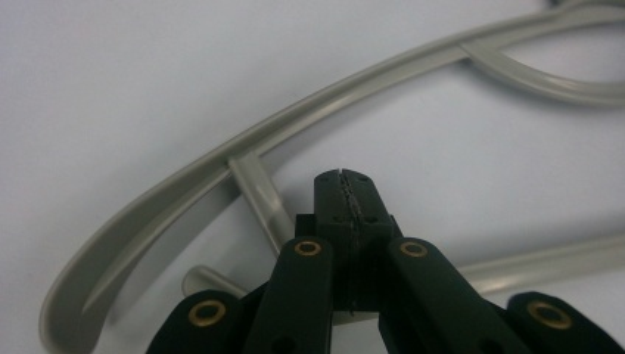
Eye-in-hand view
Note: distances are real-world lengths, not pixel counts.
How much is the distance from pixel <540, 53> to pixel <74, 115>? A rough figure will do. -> Around 8 inches, point to point.
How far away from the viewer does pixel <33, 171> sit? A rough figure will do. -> Its depth is about 5 inches.
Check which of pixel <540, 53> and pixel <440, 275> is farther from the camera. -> The more distant is pixel <540, 53>.
